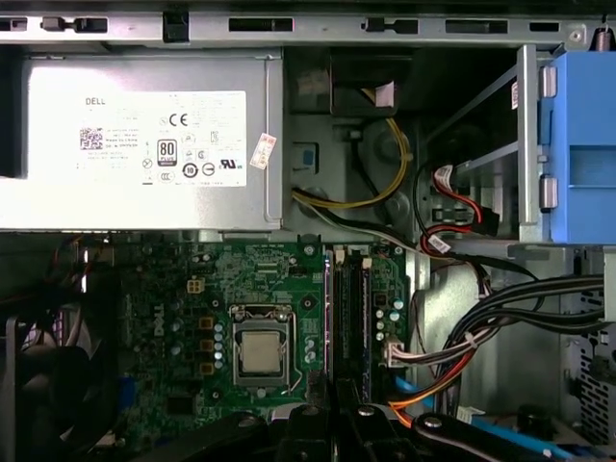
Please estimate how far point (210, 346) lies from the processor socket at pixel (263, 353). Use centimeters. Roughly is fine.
4
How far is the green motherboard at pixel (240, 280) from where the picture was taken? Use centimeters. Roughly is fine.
31
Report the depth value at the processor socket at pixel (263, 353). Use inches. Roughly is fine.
12
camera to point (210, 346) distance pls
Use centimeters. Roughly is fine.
30
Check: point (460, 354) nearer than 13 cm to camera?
no
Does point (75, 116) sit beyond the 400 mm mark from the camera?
no
